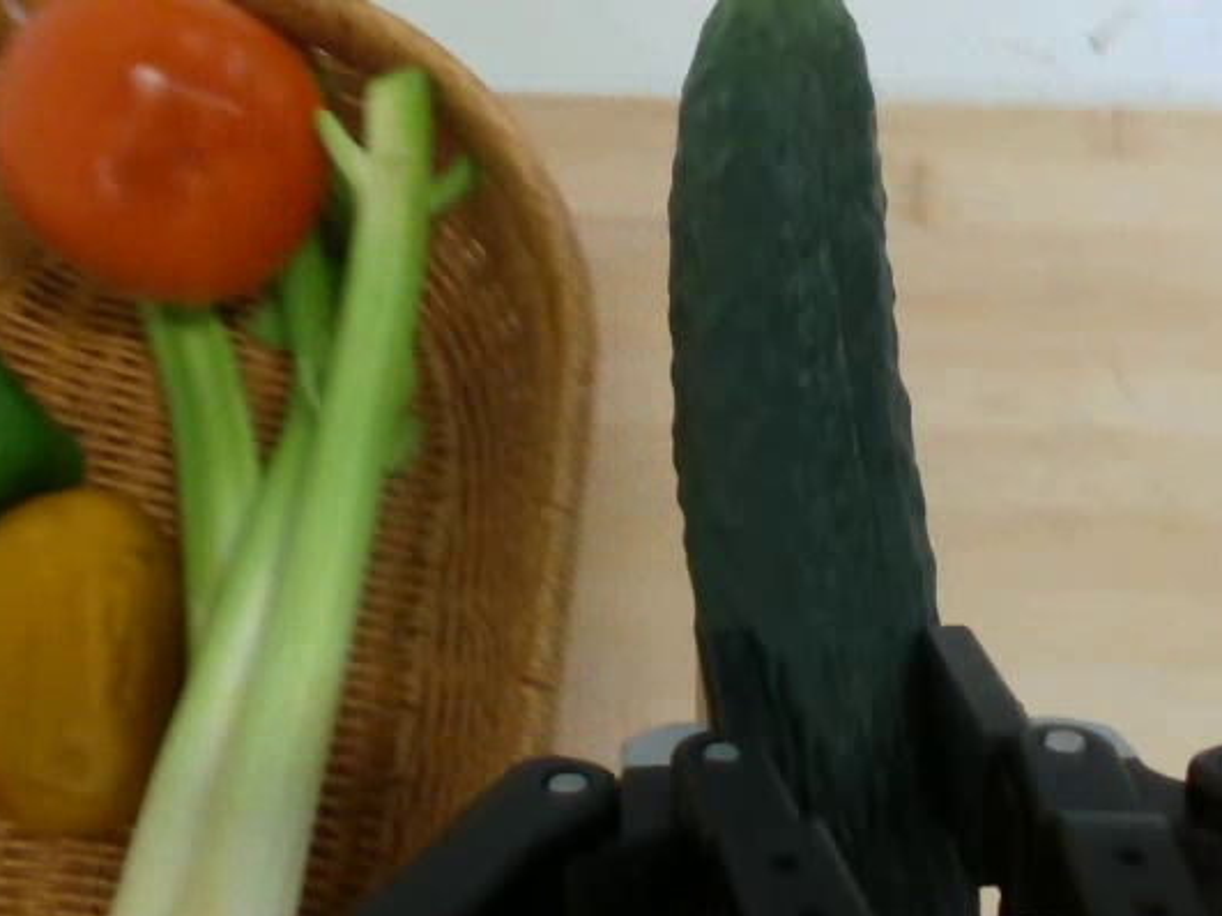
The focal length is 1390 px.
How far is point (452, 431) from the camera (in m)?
0.423
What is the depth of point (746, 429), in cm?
19.2
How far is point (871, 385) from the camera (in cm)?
19.8
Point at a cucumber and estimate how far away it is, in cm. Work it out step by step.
Location: (811, 562)
Edge pixels: (679, 482), (914, 451)
Size in pixels = √((914 - 679)² + (482 - 451)²) = 237 px
True size ≈ 3.4 cm
Distance from the camera = focal length · true size / size in pixels = 1390 · 3.4 / 237 = 19.9 cm
